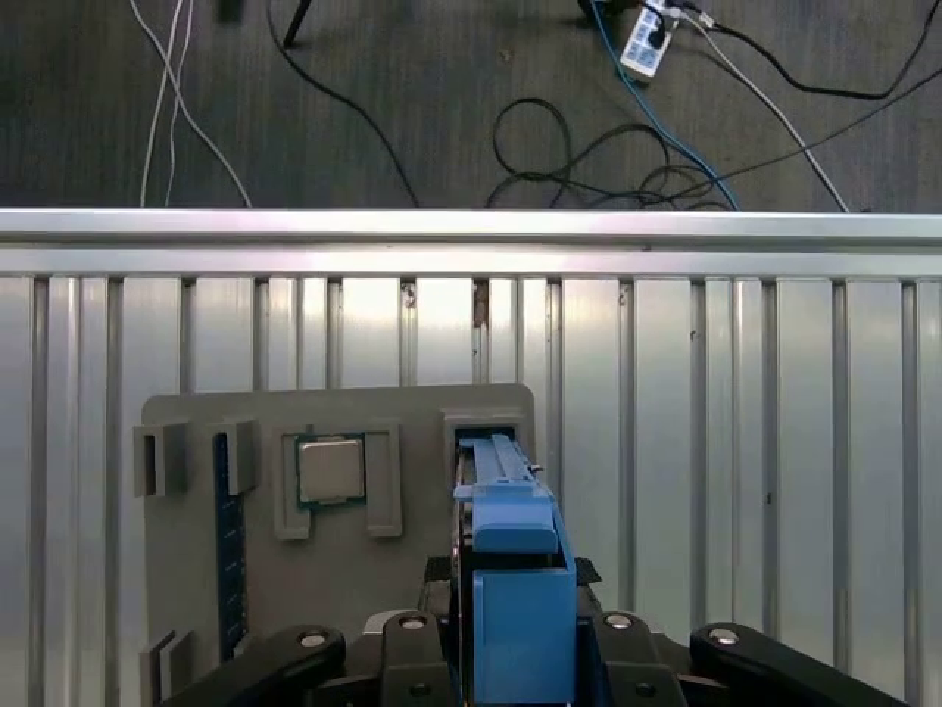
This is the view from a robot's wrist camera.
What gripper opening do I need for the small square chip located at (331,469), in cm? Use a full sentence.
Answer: The small square chip located at (331,469) has a width of 3.2 centimetres.
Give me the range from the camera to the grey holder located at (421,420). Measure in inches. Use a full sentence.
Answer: From where the picture was taken, the grey holder located at (421,420) is about 12.1 inches away.
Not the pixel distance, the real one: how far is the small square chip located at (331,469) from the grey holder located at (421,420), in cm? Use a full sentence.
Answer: distance from the small square chip located at (331,469) to the grey holder located at (421,420) is roughly 5.2 centimetres
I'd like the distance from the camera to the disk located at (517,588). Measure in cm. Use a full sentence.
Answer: Measured from the camera, the disk located at (517,588) is 12.0 centimetres away.
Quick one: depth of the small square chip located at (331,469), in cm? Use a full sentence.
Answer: From where the picture was taken, the small square chip located at (331,469) is about 29.9 centimetres away.
